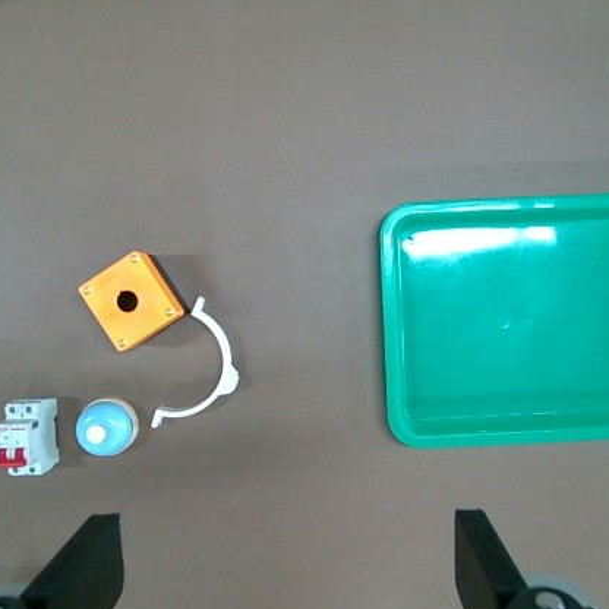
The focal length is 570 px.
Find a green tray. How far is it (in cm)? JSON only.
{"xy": [537, 312], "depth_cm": 63.2}
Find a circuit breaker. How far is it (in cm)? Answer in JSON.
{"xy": [24, 436], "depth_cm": 57.3}
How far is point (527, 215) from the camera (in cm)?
61.6
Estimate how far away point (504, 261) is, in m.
0.629
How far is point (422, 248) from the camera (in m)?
0.629
